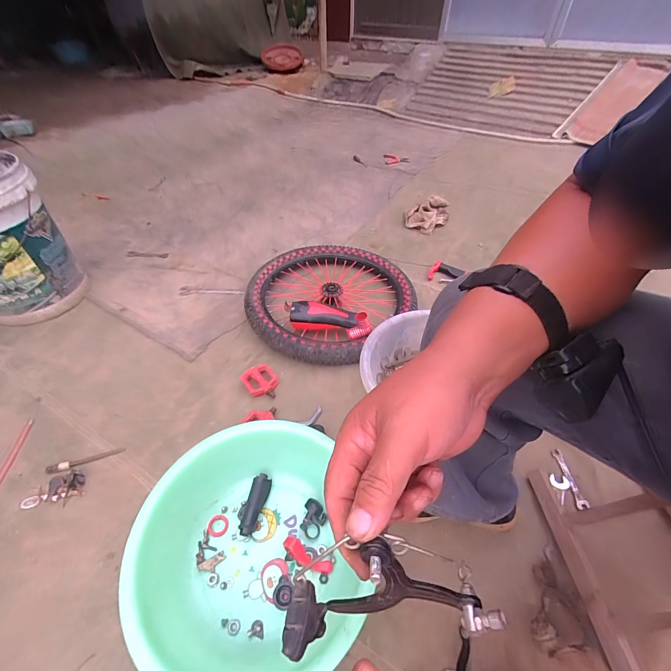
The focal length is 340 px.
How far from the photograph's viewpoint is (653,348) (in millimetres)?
281

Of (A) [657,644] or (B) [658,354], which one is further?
(A) [657,644]

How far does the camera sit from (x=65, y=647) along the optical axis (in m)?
0.486

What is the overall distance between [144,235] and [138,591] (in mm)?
1188

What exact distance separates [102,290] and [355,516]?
1.162 m

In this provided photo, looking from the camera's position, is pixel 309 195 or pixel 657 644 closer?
pixel 657 644

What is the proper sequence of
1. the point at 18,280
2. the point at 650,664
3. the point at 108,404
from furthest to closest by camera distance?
the point at 18,280, the point at 108,404, the point at 650,664

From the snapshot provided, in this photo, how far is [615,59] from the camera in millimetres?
1687

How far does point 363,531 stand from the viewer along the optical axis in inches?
7.07

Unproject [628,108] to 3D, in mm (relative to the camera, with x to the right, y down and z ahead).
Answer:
(1416, -1098, 1627)

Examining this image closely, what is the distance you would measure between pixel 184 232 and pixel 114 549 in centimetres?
106.0

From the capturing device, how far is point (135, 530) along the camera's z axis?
0.507 m

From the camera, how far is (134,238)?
1282 mm

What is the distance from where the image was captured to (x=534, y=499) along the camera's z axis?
0.629 metres

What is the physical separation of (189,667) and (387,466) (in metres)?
0.447

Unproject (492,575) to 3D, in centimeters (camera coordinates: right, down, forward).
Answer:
(25.7, 39.4, 55.3)

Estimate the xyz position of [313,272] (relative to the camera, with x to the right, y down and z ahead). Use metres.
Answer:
(-0.073, -0.211, 1.118)

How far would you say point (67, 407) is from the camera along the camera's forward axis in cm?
76.8

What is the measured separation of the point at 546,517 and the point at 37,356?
1.212 m

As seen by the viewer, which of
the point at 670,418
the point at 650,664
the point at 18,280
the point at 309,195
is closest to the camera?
the point at 670,418

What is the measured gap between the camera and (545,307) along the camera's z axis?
0.233 metres

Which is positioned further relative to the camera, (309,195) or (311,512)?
(309,195)

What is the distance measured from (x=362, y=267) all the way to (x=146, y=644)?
0.965 meters
